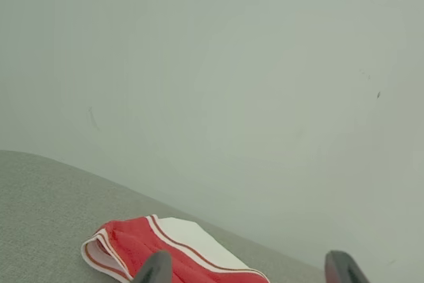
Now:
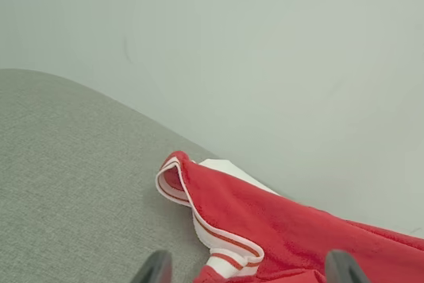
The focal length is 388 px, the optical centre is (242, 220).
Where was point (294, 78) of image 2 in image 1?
[256, 132]
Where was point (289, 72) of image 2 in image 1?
[251, 127]
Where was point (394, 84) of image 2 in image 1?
[351, 130]
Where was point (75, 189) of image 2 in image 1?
[45, 276]
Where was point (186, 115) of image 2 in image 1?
[156, 175]
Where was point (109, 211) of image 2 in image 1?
out of view
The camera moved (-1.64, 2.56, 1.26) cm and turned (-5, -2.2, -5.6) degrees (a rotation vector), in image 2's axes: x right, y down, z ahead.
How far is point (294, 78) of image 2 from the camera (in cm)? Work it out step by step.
Match in image 1: (256, 132)
Lens distortion: small
Corrected for the turn = (256, 132) rotated by (5, 2.2, 5.6) degrees = (282, 98)
Parallax in y = 98 − 78 = 20 px
Pixels from centre = 98 − 220 = -122 px
Depth = (focal length × move down − pixels from centre × move ahead) / parallax = (388 × 2.56 − (-122) × 1.26) / 20 = (993.28 − (-153.72)) / 20 = 1147 / 20 = 57.4 cm
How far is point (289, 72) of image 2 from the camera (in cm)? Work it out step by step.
Match in image 1: (251, 127)
Lens distortion: small
Corrected for the turn = (251, 127) rotated by (5, 2.2, 5.6) degrees = (277, 92)
Parallax in y = 92 − 72 = 20 px
Pixels from centre = 92 − 220 = -128 px
Depth = (focal length × move down − pixels from centre × move ahead) / parallax = (388 × 2.56 − (-128) × 1.26) / 20 = (993.28 − (-161.28)) / 20 = 1154.56 / 20 = 57.7 cm
